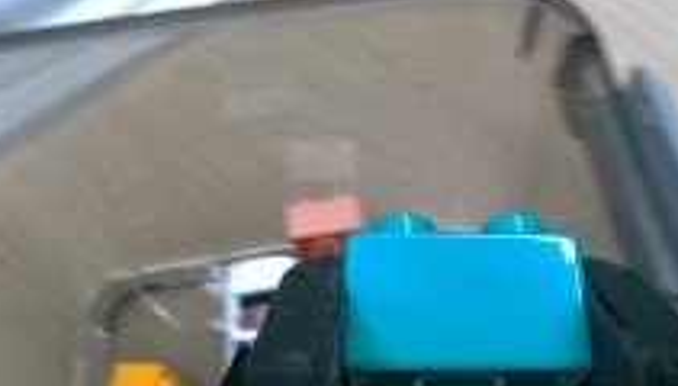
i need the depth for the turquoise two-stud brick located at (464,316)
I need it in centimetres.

approximately 8.5 cm

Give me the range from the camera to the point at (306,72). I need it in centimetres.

approximately 26.8 cm

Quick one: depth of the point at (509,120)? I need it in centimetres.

approximately 27.5 cm

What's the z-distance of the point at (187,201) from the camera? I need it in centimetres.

approximately 32.3 cm

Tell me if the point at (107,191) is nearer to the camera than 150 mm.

no

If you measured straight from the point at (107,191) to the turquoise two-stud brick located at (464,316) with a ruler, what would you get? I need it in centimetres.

approximately 25.1 cm

